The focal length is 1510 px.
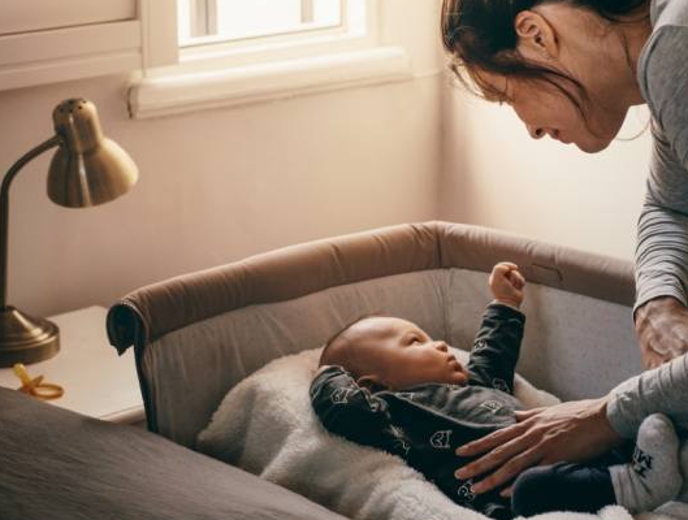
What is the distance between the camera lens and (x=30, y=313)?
2.50m

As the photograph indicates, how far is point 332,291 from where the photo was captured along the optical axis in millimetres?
2070

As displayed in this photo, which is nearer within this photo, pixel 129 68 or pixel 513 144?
pixel 129 68

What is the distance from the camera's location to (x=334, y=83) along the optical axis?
2807 millimetres

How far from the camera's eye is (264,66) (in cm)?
271

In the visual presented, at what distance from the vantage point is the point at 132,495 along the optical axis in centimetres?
155

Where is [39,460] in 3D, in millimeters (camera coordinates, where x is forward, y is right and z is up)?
(1630, -319, -210)

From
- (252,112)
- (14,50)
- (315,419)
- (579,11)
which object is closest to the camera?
(579,11)

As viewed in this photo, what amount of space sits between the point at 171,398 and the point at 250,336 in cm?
15

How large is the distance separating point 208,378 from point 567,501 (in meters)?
0.53

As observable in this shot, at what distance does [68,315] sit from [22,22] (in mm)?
480

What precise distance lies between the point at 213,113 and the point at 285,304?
2.39ft

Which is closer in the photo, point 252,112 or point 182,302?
point 182,302

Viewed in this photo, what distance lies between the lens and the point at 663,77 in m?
1.33

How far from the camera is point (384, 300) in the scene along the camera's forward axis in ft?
6.94

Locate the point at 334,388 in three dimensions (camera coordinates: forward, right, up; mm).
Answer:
(1819, -10, -153)

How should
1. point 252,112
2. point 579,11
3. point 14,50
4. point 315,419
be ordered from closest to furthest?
point 579,11 → point 315,419 → point 14,50 → point 252,112

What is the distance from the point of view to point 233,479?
1.62 m

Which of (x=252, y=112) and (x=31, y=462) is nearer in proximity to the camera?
(x=31, y=462)

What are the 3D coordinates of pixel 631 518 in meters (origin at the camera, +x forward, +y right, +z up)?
(1.54, 0.29, -0.26)

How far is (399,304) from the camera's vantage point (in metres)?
2.13

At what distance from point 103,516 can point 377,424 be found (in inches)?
15.4

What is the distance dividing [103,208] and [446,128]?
80 centimetres
